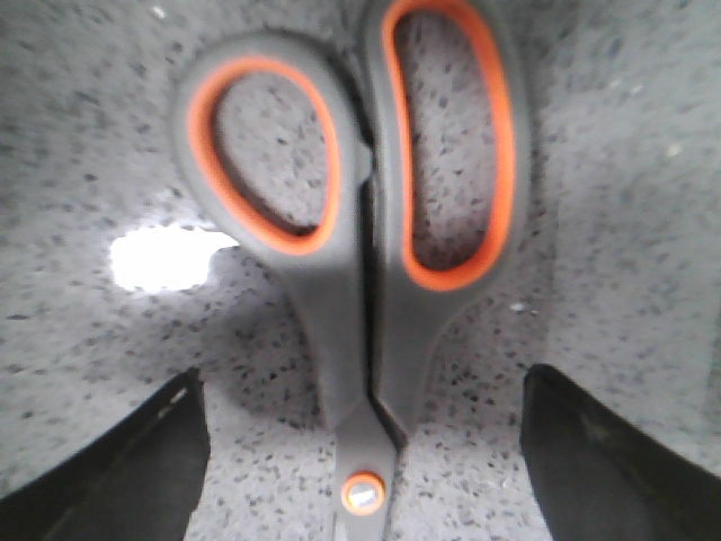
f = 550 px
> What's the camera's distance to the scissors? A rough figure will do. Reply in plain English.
About 5 inches from the camera.
